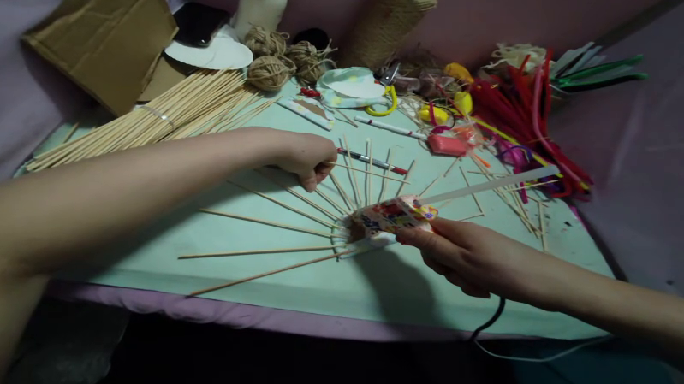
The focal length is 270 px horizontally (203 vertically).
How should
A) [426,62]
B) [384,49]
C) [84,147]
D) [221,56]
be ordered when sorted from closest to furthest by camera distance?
1. [84,147]
2. [221,56]
3. [384,49]
4. [426,62]

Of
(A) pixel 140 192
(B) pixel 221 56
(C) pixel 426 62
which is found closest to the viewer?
(A) pixel 140 192

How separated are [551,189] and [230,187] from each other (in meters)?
0.558

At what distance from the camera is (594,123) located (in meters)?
0.578

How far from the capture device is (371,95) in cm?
48.6

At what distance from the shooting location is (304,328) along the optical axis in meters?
0.285

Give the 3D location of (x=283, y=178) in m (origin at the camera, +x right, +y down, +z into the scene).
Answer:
(-0.075, -0.023, 0.335)

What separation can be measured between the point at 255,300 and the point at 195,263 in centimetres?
7.4

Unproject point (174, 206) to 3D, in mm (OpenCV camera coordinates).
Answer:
(-118, 15, 172)

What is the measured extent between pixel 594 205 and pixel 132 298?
68.8 cm

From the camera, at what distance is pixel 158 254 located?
23.7 centimetres

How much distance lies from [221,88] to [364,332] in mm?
429

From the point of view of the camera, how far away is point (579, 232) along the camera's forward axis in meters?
0.551

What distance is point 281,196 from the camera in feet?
1.061

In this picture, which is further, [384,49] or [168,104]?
[384,49]

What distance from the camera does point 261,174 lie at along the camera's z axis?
31.9cm

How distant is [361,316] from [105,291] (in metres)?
0.247

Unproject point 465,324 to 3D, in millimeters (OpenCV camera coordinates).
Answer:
(121, 183, 350)

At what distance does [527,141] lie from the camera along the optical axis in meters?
0.575

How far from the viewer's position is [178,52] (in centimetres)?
32.5

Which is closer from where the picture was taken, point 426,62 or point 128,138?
point 128,138

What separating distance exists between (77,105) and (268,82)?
9.96 inches
